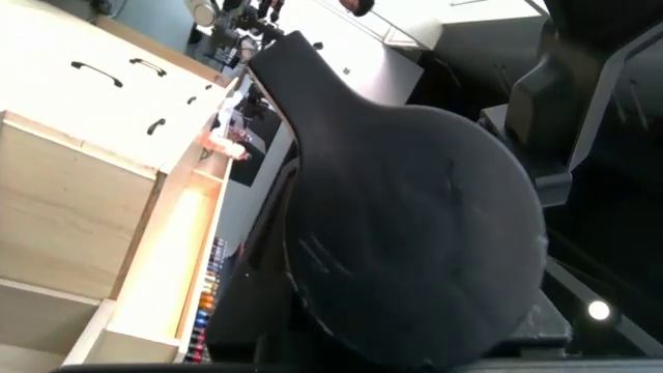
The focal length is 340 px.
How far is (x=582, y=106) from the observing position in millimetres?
200

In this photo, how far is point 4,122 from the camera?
0.568 meters

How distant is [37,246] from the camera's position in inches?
25.69

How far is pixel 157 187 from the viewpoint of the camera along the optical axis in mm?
664

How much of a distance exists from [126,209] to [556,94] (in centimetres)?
72.3

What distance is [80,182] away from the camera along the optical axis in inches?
24.73

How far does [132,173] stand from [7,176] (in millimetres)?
204

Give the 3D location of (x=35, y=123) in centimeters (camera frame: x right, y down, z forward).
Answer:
(-51.9, -10.6, 58.1)

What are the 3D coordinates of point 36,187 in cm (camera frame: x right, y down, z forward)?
(-54.7, 0.5, 61.4)

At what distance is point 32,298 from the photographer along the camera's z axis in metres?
0.678

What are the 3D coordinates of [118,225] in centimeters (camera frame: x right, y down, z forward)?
(-43.1, 8.2, 67.3)

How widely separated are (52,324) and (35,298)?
72mm

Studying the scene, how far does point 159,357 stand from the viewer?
0.800m

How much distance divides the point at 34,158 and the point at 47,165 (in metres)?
0.021

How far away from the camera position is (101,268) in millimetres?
698

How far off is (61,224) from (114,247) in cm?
10.2

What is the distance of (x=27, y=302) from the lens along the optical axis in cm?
67.8

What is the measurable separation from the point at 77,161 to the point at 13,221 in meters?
0.173
